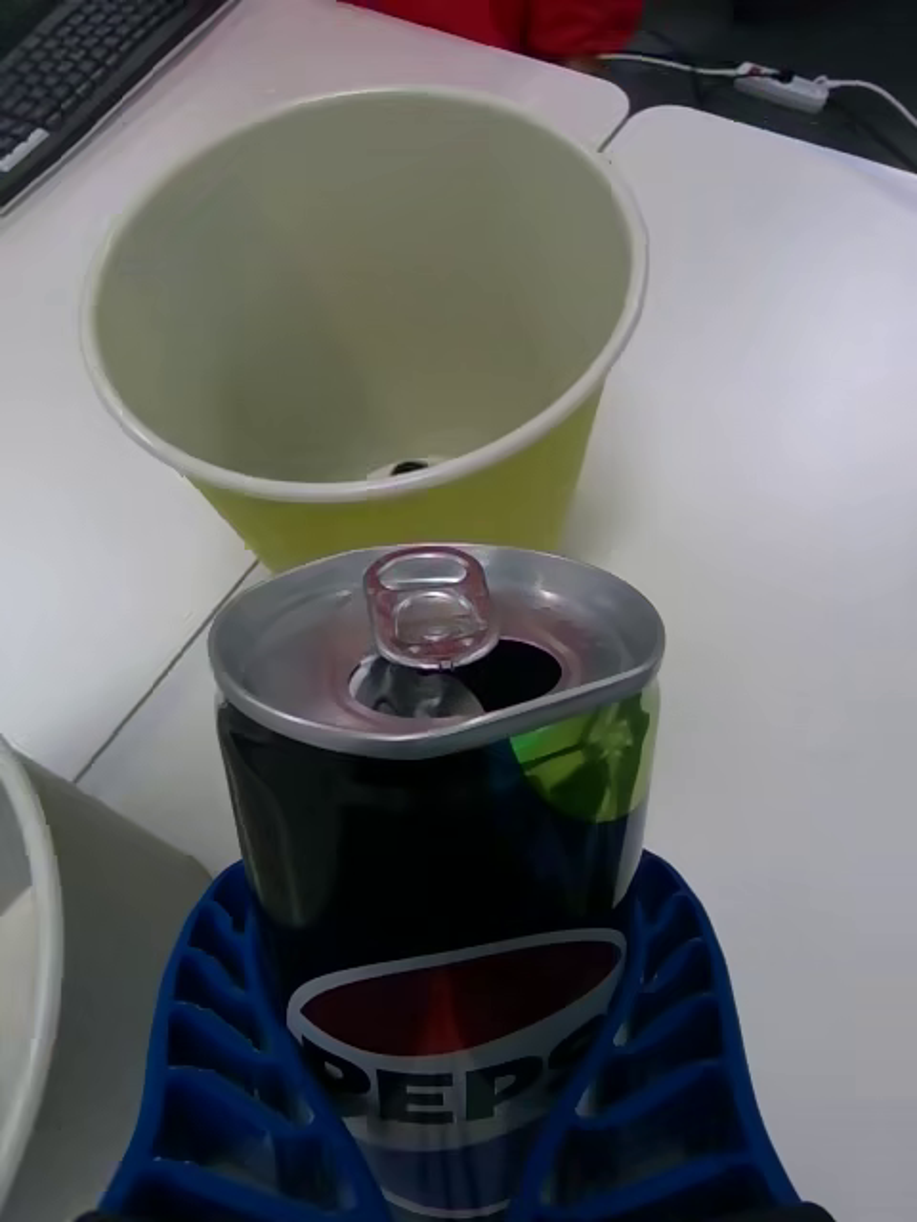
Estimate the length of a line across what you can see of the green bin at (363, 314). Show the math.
True size ≈ 19.1 cm
Edges: (83, 350), (643, 305)
Size in the image = √((643 − 83)² + (350 − 305)²) = 562 px
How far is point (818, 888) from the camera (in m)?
0.380
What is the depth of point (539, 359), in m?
0.369
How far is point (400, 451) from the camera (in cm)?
49.4
